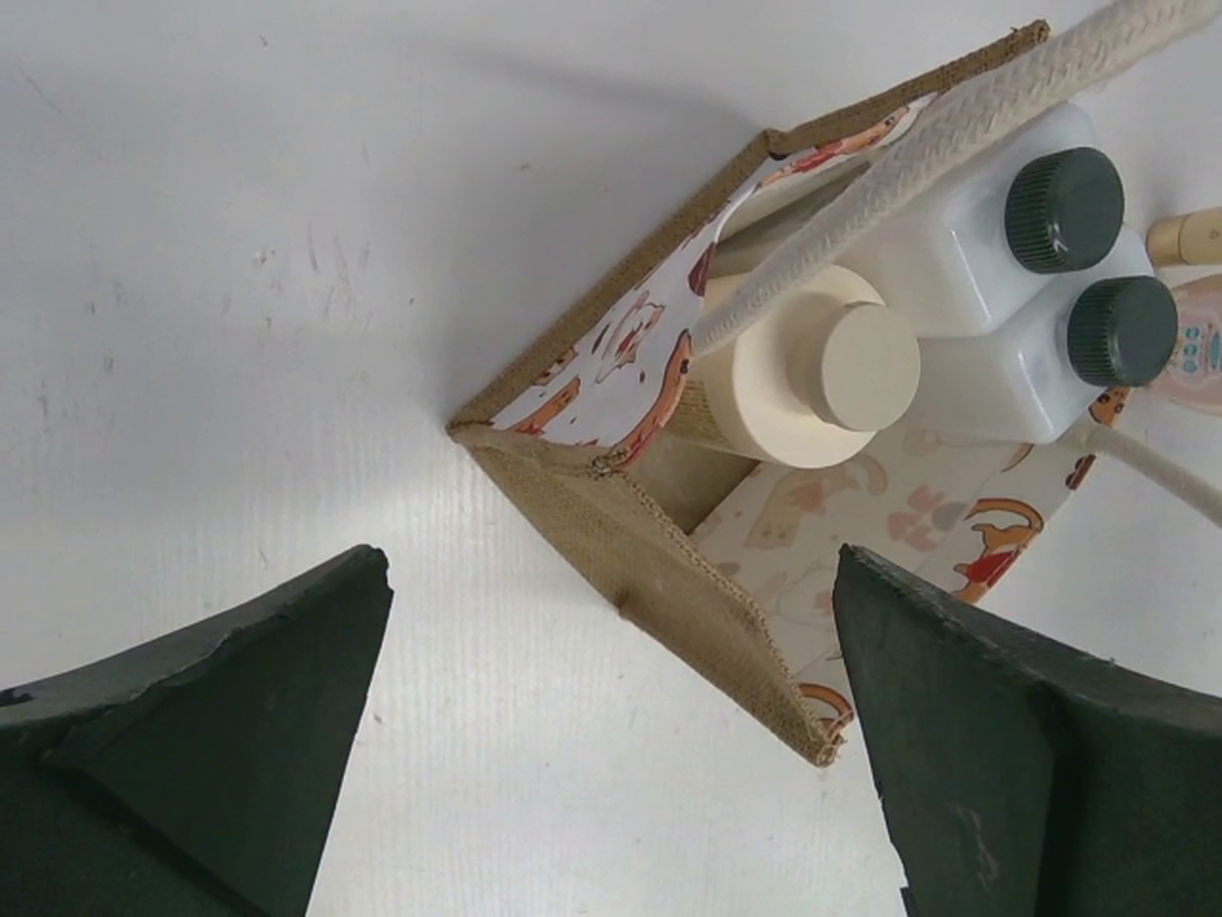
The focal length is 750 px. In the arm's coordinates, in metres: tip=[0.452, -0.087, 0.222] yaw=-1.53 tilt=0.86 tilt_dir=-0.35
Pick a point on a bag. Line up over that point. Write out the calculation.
Bag: pixel (613, 488)
Where the gripper would land: (433, 463)
Gap right in the picture: about 0.025 m
Gap up in the picture: about 0.006 m (as if seen from straight overhead; perspective puts the point's pixel below the landing spot)
Picture right, in the arm's axes = (cos(yaw), sin(yaw)) = (cos(-1.53), sin(-1.53)) = (0.041, -0.999)
Picture up, in the arm's axes = (-sin(yaw), cos(yaw)) = (0.999, 0.041)
Move = gap right * picture right + gap up * picture up = 0.025 * (0.041, -0.999) + 0.006 * (0.999, 0.041) = (0.007, -0.025) m
New position = tip + move = (0.452, -0.087) + (0.007, -0.025) = (0.459, -0.112) m
Distance to move = sqrt(0.007^2 + (-0.025)^2) = 0.026 m
Lined up before moving (within 0.02 m)? 0.026 >= 0.02, so no
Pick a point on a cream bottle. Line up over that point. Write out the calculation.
Cream bottle: pixel (825, 371)
Where the gripper would land: (433, 463)
Gap right in the picture: about 0.088 m
Gap up in the picture: about 0.039 m
Picture right, in the arm's axes = (cos(yaw), sin(yaw)) = (cos(-1.53), sin(-1.53)) = (0.041, -0.999)
Picture up, in the arm's axes = (-sin(yaw), cos(yaw)) = (0.999, 0.041)
Move = gap right * picture right + gap up * picture up = 0.088 * (0.041, -0.999) + 0.039 * (0.999, 0.041) = (0.043, -0.086) m
New position = tip + move = (0.452, -0.087) + (0.043, -0.086) = (0.495, -0.173) m
Distance to move = sqrt(0.043^2 + (-0.086)^2) = 0.096 m
Lined up before moving (within 0.02 m)? 0.096 >= 0.02, so no
